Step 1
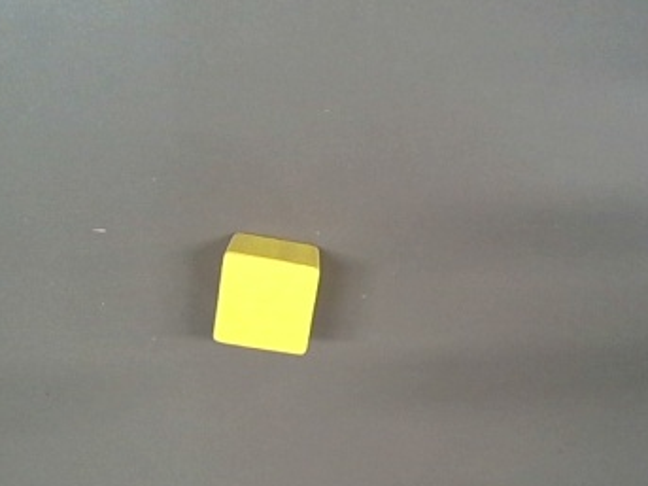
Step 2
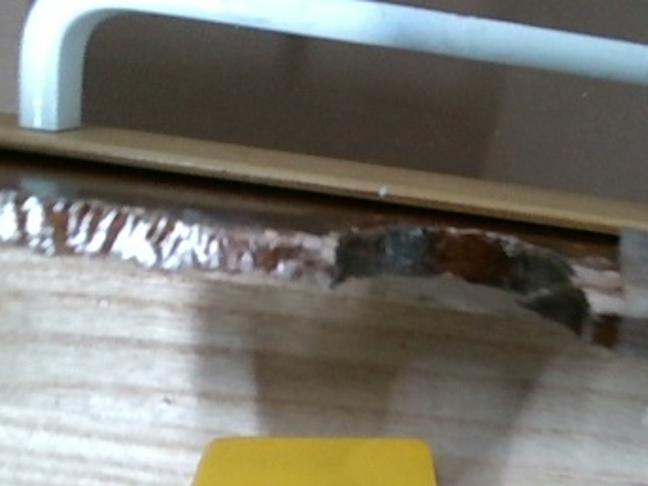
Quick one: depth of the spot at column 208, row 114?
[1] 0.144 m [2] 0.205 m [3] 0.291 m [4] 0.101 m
3
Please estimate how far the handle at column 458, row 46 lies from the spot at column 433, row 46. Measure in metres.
0.004 m.
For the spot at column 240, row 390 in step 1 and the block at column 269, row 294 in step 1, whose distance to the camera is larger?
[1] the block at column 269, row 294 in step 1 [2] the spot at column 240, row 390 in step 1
2
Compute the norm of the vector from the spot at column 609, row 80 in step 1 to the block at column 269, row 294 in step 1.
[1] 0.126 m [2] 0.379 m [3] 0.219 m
3
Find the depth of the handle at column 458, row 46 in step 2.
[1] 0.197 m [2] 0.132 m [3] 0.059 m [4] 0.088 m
2
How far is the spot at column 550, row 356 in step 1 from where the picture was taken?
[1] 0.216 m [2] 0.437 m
2
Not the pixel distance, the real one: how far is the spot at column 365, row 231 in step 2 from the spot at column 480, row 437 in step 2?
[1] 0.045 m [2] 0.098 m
2
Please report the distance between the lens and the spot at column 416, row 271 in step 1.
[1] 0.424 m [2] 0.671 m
1
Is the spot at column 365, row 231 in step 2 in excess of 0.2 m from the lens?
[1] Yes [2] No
2
